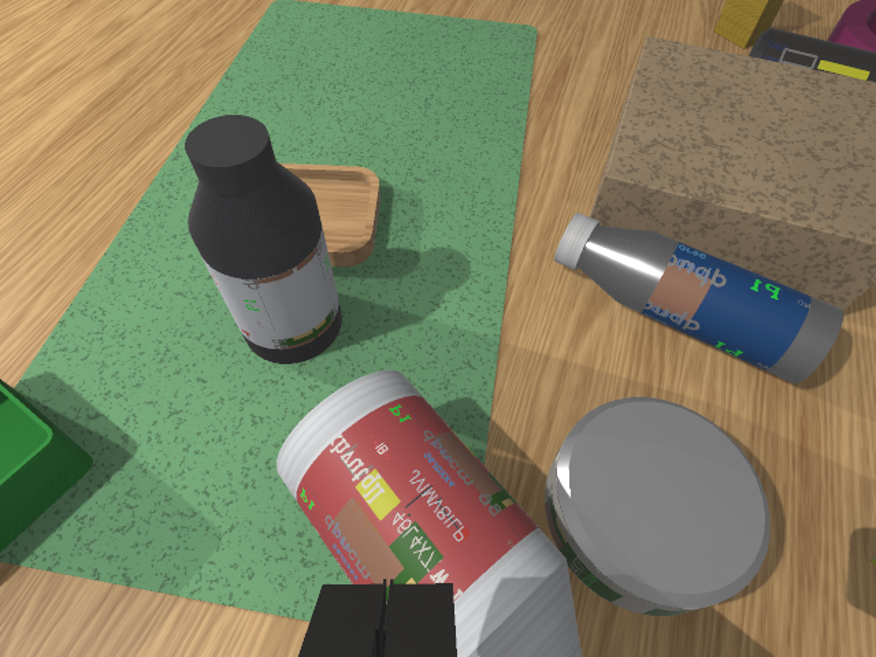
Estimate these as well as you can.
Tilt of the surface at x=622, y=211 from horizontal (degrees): 90
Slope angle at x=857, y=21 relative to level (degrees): 0
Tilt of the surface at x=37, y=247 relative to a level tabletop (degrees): 0
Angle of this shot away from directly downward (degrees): 33
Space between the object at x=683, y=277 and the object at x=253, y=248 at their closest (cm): 12.2
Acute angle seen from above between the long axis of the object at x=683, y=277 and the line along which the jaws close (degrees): 32
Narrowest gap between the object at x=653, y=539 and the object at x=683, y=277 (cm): 5.3
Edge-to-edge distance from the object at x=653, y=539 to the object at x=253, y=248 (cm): 12.9
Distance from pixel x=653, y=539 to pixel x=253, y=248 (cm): 19.1
